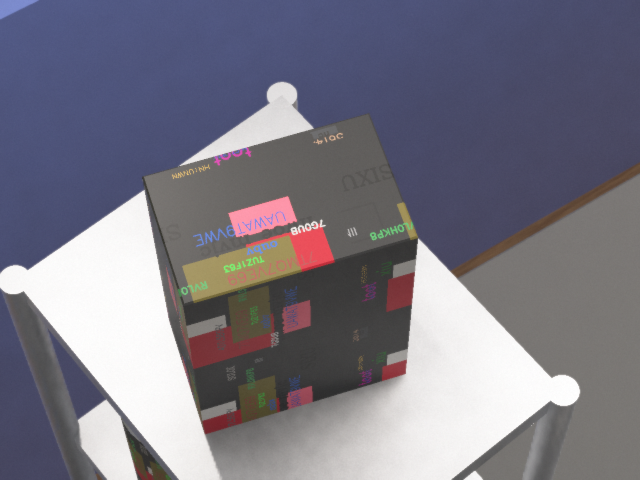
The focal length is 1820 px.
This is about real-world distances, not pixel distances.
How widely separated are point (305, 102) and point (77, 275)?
78.8cm

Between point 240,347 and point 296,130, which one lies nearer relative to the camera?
point 240,347

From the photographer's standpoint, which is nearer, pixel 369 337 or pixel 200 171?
pixel 200 171

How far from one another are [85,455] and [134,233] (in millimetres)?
227

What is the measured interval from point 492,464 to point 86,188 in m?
0.472

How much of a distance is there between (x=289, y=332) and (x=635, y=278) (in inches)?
25.61

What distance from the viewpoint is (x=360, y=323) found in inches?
33.16

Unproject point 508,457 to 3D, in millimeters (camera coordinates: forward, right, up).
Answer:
(1354, 140, -162)

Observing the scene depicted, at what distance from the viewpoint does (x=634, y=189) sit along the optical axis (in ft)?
4.785

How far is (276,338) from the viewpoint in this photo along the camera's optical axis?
2.713 feet

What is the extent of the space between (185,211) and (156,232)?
0.087 ft

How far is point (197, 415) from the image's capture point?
905 millimetres

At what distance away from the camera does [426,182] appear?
79.07 inches

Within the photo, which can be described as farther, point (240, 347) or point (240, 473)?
point (240, 473)

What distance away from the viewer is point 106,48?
1451mm

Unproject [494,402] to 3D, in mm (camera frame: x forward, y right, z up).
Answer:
(908, 87, -81)

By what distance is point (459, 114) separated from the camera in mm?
1917

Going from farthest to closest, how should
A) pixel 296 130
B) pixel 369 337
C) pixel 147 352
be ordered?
pixel 296 130, pixel 147 352, pixel 369 337

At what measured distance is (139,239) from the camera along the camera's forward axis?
3.120 ft

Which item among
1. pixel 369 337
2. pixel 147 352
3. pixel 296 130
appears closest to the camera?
pixel 369 337

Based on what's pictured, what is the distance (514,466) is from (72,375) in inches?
26.62

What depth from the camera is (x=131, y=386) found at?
2.994 feet

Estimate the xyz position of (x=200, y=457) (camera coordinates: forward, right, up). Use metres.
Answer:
(0.895, -0.059, -0.107)
